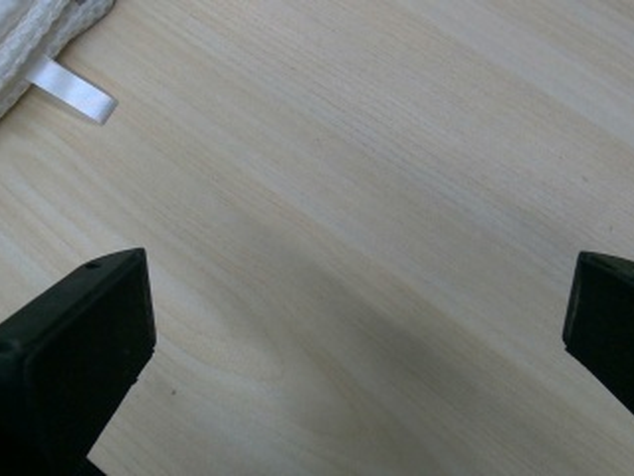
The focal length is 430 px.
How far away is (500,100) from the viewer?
145 millimetres

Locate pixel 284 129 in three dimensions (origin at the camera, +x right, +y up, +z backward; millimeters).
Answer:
(-11, 38, -151)

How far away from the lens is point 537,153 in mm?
142

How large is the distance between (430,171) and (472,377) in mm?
68

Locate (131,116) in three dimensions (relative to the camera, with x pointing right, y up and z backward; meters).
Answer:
(-0.067, 0.044, -0.157)

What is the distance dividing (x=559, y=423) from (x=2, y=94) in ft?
0.715

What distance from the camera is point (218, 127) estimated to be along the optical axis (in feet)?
0.502

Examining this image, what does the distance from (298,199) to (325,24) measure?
0.212ft

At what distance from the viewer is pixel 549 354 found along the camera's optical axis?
134mm

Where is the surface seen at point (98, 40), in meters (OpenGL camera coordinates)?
(-0.082, 0.074, -0.162)

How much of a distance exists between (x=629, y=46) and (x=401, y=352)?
128mm

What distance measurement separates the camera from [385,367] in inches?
5.43

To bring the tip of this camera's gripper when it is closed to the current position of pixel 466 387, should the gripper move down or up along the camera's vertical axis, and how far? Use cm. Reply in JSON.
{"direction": "down", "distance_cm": 4.1}

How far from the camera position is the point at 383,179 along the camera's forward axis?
146 mm

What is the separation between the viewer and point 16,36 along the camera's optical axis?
0.485 ft

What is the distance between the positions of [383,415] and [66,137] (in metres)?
0.148

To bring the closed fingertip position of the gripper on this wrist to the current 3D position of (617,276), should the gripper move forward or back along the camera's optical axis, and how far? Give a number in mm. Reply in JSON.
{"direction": "back", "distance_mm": 37}

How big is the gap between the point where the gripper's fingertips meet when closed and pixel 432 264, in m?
0.040

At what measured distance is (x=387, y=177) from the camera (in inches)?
5.73

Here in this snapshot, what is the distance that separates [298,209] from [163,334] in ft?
0.203

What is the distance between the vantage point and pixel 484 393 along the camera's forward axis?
0.134m

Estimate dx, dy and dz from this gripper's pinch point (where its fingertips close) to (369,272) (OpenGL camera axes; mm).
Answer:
(8, -5, -30)
